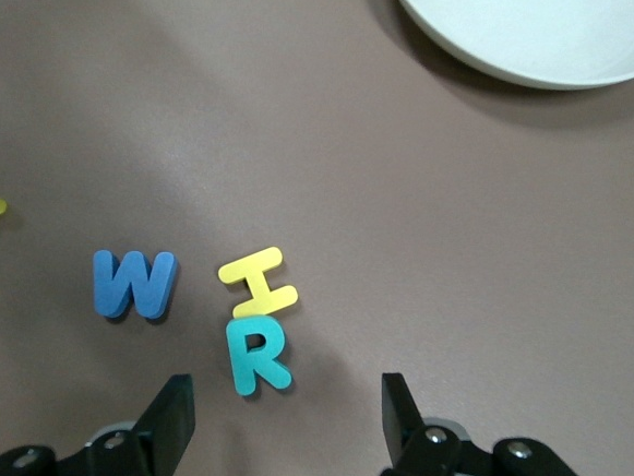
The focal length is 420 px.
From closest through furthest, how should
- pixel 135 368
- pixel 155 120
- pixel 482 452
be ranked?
pixel 482 452 → pixel 135 368 → pixel 155 120

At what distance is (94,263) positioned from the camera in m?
0.199

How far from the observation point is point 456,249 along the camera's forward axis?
8.63 inches

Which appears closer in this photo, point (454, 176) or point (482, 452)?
point (482, 452)

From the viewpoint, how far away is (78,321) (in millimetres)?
199

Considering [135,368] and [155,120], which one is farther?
[155,120]

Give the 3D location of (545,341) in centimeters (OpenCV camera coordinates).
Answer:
(11.3, 5.1, 20.9)

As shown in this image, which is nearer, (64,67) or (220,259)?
(220,259)

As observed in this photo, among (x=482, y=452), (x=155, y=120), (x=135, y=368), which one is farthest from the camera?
(x=155, y=120)

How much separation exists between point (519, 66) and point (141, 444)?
265 mm

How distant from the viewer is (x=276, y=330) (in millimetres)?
192

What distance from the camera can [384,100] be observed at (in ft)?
0.788

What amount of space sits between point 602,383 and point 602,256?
0.065 metres

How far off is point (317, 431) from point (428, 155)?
0.153 m

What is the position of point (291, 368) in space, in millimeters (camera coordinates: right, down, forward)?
(-12, 61, 199)

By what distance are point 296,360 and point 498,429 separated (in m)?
0.100

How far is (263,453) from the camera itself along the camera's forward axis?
0.189 m

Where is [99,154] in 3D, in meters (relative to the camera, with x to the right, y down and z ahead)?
(-0.116, -0.044, 0.223)

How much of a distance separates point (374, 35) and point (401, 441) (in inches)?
8.77

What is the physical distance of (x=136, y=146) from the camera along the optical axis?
0.225 meters

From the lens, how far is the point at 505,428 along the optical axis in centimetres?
19.7

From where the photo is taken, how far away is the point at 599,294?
0.217m

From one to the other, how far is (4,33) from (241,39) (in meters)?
0.135
